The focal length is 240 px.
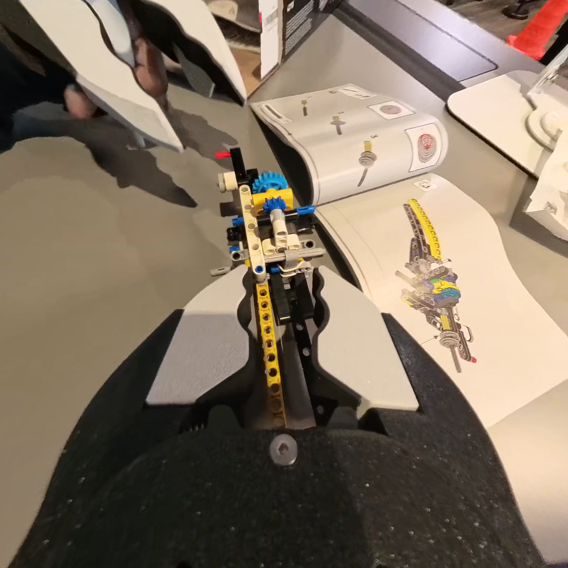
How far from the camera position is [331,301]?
3.92 inches

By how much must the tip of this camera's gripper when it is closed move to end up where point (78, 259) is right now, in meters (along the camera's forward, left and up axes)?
(0.036, 0.155, 0.010)

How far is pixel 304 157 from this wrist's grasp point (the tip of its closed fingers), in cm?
9.5

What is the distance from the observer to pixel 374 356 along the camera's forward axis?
0.076m

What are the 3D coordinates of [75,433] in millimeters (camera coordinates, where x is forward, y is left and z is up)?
(55, 48, -35)

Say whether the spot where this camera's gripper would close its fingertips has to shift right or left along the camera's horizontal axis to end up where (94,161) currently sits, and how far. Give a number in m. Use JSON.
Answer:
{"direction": "left", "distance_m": 0.175}

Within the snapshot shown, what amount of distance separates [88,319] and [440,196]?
287 mm

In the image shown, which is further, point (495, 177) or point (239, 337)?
point (495, 177)

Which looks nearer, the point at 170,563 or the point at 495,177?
the point at 170,563

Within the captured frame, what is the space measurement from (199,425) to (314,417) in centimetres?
9.9

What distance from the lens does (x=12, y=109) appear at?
205 mm

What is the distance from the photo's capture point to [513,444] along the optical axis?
0.472 feet

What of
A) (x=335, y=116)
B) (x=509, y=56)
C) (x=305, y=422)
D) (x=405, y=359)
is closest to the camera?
(x=405, y=359)

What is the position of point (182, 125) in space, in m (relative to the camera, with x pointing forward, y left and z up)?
(0.247, 0.106, 0.165)

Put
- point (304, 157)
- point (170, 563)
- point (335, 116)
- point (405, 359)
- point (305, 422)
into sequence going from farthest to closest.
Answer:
point (335, 116) → point (304, 157) → point (305, 422) → point (405, 359) → point (170, 563)

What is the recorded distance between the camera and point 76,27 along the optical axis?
122mm

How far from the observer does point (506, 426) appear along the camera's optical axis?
5.81 inches

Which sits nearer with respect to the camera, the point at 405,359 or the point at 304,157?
the point at 405,359

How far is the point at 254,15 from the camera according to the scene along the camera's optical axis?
291 millimetres

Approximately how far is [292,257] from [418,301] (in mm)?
101

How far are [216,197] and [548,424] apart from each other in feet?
0.938

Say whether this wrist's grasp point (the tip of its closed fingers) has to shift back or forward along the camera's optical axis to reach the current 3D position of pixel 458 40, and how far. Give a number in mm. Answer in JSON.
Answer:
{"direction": "forward", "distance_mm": 205}

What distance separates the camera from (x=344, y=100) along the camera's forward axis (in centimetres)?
25.0

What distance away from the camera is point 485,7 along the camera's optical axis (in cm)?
245.8

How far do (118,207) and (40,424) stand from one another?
0.523 feet

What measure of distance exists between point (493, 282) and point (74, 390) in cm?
29.8

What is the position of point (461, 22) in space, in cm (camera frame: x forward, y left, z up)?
(37.1, -27.7, 40.7)
